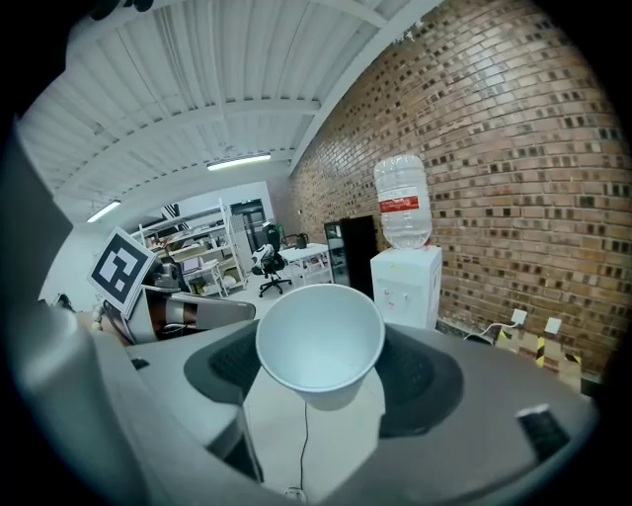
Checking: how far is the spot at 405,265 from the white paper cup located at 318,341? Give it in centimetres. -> 60.7 centimeters
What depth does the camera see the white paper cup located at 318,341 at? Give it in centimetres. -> 9.6 centimeters
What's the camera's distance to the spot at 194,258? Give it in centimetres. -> 231.9 centimeters
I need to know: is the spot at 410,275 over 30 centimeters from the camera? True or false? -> true
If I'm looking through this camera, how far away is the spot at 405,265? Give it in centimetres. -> 57.8 centimeters
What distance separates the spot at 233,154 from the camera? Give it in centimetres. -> 253.1 centimeters
